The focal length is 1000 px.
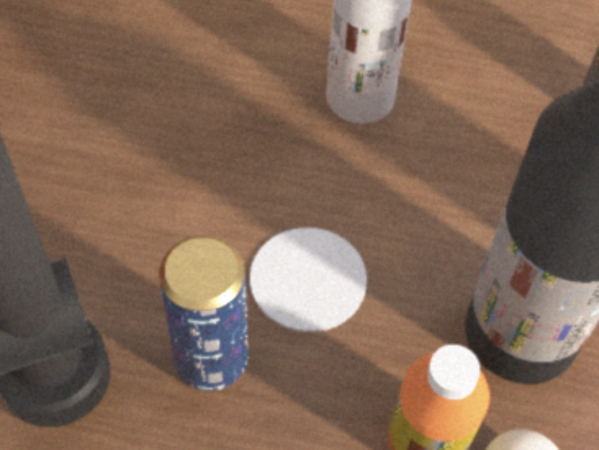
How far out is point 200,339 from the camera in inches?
25.42

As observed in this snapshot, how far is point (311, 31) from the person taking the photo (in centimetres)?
91.0

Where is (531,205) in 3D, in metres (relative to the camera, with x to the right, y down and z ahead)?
(0.134, -0.011, 0.576)

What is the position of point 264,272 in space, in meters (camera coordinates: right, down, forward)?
(-0.027, 0.036, 0.771)

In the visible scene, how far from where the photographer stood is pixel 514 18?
0.927 m

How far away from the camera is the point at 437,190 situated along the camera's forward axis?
0.821m

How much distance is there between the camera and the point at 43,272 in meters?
0.568

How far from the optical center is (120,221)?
0.796 m

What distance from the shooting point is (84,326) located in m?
0.624

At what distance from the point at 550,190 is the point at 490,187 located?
276 millimetres

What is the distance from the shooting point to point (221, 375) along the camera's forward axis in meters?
0.699

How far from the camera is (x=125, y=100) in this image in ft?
2.824

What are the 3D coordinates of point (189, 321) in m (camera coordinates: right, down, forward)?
(-0.069, 0.060, 0.627)
